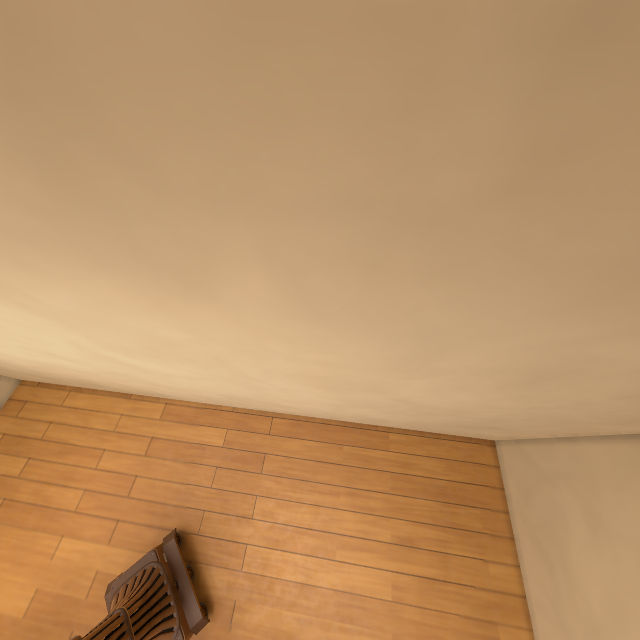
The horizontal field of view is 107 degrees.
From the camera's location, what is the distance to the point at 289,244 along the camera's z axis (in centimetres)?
29.1

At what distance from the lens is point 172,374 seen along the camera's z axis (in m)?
1.13

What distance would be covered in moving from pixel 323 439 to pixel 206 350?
1.57 m

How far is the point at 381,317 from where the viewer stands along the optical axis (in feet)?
1.37

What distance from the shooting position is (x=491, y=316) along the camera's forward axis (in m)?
0.37

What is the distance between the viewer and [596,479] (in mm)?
1147

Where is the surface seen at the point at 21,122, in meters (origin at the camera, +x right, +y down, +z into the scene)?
(-0.258, -0.171, 0.204)

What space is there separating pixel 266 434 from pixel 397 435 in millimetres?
1094

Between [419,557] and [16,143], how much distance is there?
7.982 feet

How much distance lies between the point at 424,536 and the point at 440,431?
70.0cm

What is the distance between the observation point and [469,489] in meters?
1.75

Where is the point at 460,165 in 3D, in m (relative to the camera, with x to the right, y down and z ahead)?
(0.114, -0.125, 0.191)

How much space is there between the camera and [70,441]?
6.712ft

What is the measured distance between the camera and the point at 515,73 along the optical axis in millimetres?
144

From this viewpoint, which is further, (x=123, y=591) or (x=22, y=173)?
(x=123, y=591)

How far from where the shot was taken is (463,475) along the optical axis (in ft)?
5.89

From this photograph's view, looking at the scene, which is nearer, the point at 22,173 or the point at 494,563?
the point at 22,173

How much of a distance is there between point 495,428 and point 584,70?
167.5 cm

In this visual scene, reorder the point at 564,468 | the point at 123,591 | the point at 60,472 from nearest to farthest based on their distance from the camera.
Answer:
the point at 564,468 < the point at 123,591 < the point at 60,472

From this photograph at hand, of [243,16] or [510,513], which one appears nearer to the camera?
[243,16]

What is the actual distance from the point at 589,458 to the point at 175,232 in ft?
6.40

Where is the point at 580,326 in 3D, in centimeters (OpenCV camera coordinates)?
(40.6, 1.0, 36.8)

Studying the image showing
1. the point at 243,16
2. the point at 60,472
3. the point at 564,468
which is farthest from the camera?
the point at 60,472
